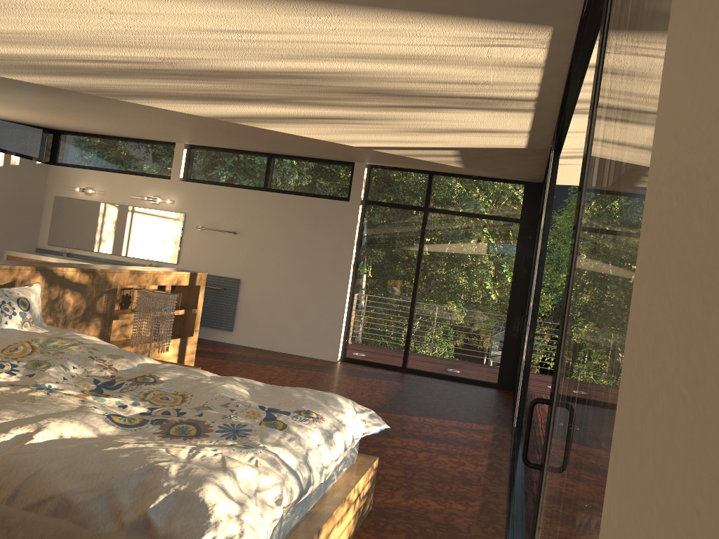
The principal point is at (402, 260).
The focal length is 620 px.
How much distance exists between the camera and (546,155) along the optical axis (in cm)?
580

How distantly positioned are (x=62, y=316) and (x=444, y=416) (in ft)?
10.5

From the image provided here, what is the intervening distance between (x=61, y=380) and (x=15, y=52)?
170cm

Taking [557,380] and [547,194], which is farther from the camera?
[547,194]

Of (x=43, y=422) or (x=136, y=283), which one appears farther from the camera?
(x=136, y=283)

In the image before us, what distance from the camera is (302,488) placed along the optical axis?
211 centimetres

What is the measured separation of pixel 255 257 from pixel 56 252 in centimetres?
285

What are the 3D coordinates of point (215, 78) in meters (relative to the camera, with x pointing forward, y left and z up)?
(3.54, 1.07, 1.03)

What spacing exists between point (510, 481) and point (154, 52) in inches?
127

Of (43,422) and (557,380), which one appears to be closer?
(557,380)

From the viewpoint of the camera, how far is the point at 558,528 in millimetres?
1005

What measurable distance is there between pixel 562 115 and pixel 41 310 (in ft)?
11.4

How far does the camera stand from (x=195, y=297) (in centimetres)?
540

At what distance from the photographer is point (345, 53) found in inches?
125

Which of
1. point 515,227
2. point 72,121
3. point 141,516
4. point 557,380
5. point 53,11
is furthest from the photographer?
point 515,227

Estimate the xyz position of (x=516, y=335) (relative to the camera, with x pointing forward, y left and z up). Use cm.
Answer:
(733, -134, -89)

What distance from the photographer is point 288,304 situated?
306 inches

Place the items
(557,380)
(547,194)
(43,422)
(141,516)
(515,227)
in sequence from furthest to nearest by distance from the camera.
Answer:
(515,227)
(547,194)
(43,422)
(141,516)
(557,380)

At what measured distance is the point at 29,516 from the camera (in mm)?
1671

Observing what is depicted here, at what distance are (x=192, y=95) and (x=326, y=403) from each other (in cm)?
216

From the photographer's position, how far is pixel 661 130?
43 centimetres

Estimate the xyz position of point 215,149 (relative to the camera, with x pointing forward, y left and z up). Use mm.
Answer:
(8116, 2453, 1453)

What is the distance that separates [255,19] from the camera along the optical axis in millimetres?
2754
